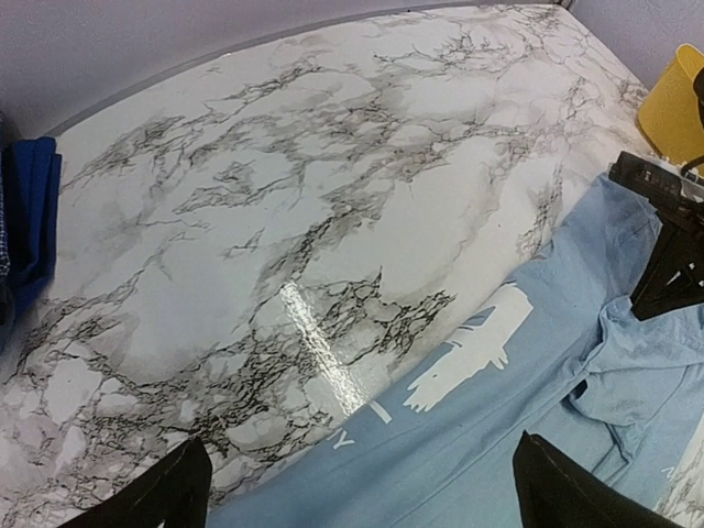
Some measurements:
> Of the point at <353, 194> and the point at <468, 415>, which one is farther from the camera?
the point at <353, 194>
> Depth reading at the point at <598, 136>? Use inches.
around 14.3 inches
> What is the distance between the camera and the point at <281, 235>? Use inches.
around 10.4 inches
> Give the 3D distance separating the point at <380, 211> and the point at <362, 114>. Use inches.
around 4.0 inches
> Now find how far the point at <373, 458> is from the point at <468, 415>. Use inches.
around 2.7 inches
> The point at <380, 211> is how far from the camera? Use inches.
around 11.1 inches
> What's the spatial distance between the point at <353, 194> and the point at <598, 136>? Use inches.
around 12.6 inches
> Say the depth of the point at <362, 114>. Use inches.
around 12.4 inches
